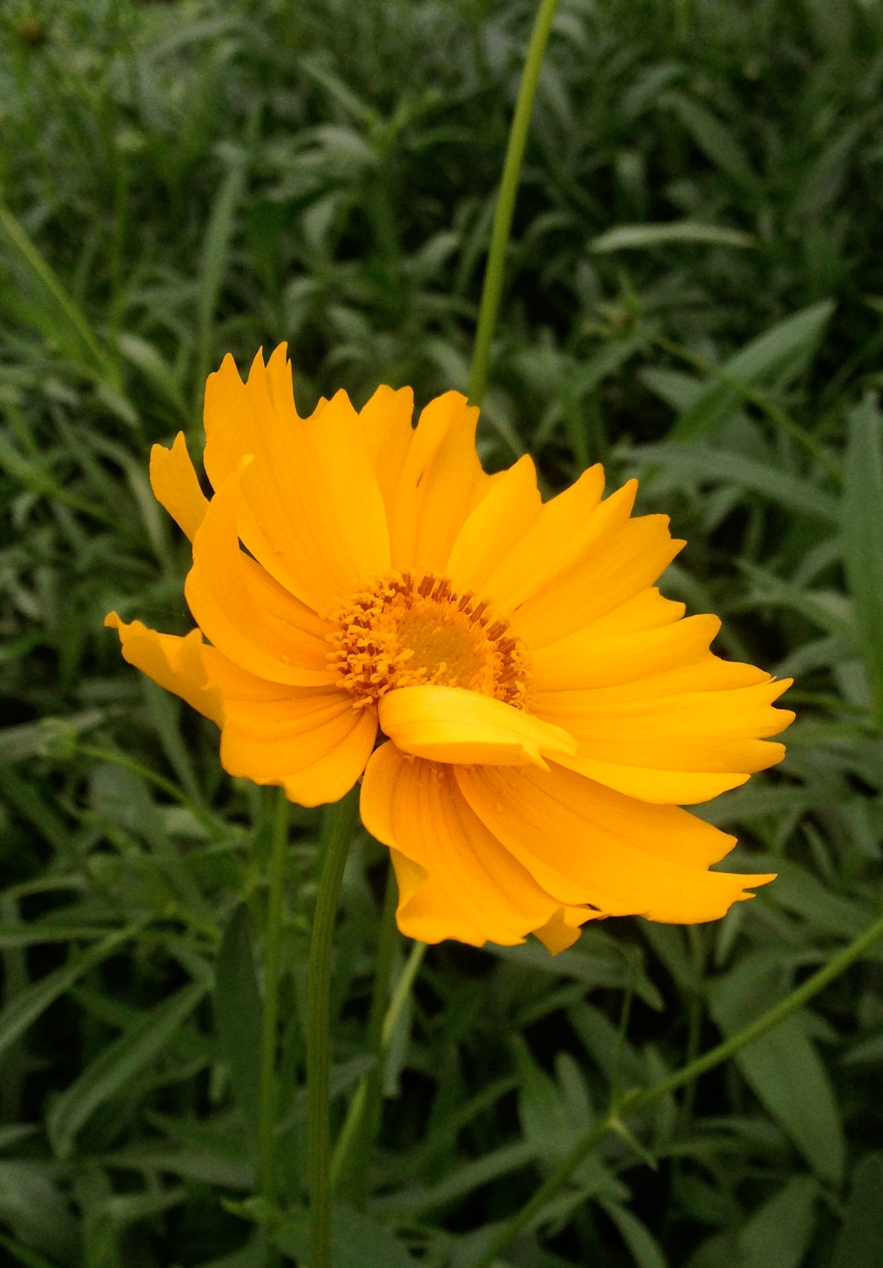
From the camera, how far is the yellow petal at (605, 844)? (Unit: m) about 0.123m
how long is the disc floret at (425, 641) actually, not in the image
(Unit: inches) about 0.6in
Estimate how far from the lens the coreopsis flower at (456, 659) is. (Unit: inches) about 5.2in
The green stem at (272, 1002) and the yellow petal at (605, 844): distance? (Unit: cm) about 2.9cm
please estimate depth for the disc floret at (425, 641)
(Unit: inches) about 5.2in
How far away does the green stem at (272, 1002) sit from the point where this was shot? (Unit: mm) about 130mm
